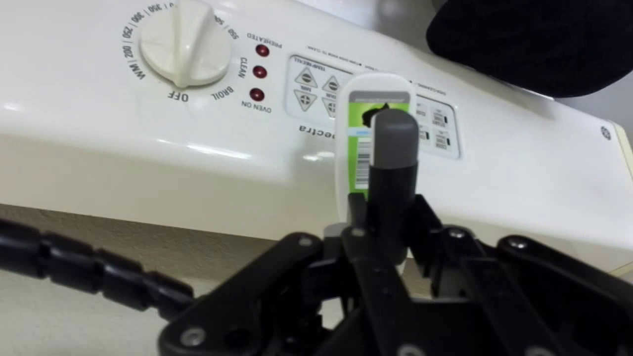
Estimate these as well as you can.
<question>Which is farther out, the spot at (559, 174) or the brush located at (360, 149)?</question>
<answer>spot at (559, 174)</answer>
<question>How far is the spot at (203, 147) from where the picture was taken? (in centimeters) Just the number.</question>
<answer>20.3</answer>
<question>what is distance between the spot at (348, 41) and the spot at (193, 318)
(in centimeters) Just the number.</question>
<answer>24.4</answer>
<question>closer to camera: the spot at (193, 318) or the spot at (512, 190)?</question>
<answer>spot at (193, 318)</answer>
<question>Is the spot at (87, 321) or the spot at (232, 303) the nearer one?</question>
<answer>spot at (232, 303)</answer>
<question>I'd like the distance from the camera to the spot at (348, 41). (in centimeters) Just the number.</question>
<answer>28.0</answer>
